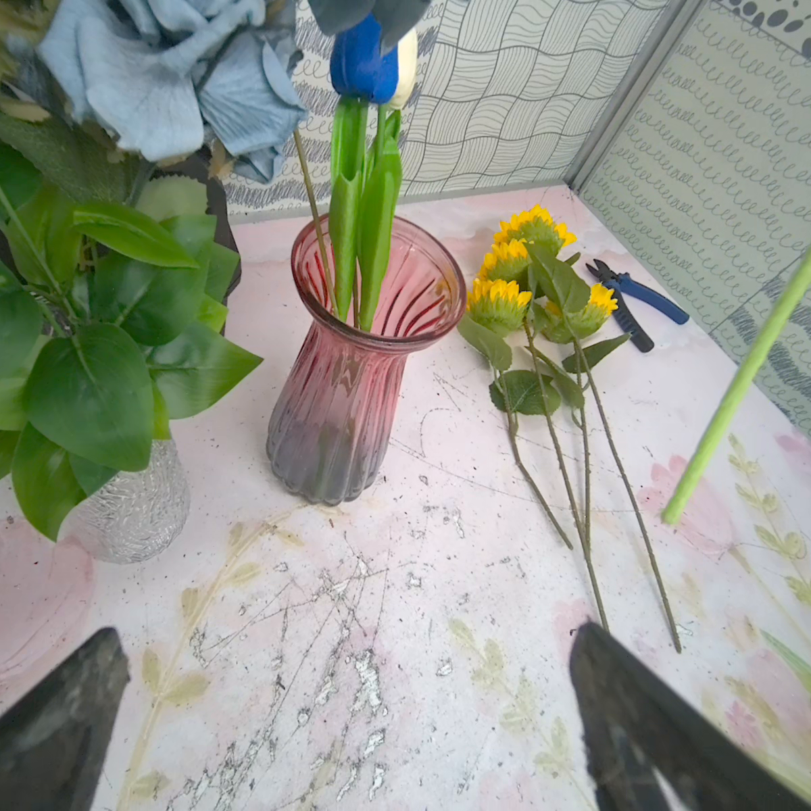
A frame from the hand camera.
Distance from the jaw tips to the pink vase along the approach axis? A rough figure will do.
8 inches
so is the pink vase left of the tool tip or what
yes
